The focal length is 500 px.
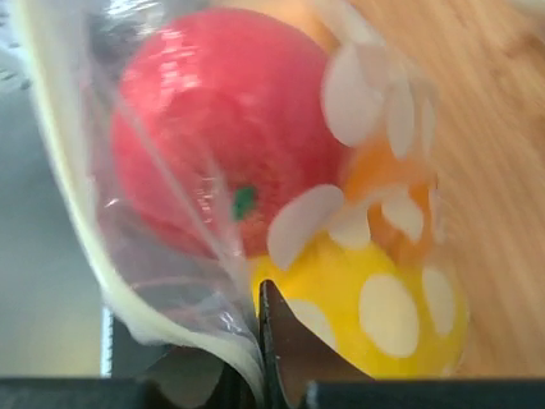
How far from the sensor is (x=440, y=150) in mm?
397

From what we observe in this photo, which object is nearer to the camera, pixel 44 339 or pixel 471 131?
pixel 471 131

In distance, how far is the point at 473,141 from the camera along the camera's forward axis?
0.388m

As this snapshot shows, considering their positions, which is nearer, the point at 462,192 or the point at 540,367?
the point at 540,367

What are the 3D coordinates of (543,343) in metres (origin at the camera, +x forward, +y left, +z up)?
(0.303, -0.166, -0.086)

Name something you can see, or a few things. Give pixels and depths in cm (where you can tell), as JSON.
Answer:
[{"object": "pale zip strip", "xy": [238, 350], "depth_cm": 9.4}, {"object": "red fruit", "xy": [227, 128], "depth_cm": 13.9}, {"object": "yellow fruit", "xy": [379, 307]}]

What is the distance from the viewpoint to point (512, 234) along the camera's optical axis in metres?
0.342

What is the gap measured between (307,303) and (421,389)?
12.2cm

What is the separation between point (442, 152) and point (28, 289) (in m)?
0.451

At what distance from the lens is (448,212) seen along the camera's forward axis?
37.0 cm

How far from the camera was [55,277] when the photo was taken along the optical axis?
52.8 centimetres

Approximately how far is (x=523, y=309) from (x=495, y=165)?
0.362 ft

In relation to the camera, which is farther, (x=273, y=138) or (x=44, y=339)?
(x=44, y=339)

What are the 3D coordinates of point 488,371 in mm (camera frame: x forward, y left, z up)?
(309, -136, -105)

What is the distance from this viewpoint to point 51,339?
48.9 cm

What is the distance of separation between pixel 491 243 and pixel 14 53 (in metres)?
0.418

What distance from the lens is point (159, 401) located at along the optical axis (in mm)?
39

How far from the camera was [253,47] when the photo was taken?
148 mm
